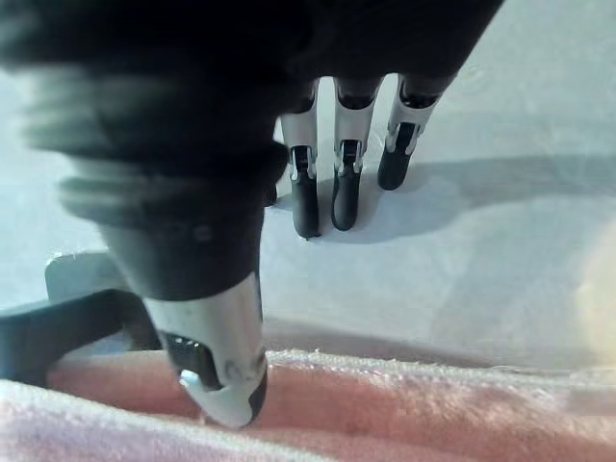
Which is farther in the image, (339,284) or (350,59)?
(339,284)

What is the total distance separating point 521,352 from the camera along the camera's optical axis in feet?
0.46

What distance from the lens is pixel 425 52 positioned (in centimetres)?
6.7

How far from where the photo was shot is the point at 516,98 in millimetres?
144

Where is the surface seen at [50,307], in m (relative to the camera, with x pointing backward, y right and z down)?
(-0.124, -0.107, 0.028)

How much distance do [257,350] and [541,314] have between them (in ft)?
0.47

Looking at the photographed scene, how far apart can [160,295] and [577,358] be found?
184 millimetres

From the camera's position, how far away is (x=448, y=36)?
0.07m

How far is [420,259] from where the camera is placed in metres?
0.15

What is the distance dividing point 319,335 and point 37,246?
0.18 meters

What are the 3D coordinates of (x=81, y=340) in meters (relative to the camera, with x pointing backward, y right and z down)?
(-0.126, -0.094, 0.043)

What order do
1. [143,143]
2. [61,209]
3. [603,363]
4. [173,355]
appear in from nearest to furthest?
1. [143,143]
2. [173,355]
3. [603,363]
4. [61,209]

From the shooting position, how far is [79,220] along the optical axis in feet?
0.57

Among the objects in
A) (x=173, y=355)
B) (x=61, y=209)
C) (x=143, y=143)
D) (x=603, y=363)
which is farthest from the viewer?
(x=61, y=209)

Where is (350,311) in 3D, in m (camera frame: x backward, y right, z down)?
(-0.153, 0.027, 0.037)

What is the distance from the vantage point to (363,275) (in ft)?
0.50

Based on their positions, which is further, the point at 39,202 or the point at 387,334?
the point at 39,202

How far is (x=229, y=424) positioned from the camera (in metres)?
0.08

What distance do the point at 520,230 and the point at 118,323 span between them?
201 mm

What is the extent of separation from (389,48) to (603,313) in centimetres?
16.5

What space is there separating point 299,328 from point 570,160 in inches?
6.26

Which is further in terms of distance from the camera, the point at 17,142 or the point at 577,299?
the point at 17,142

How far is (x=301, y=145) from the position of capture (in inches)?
5.43
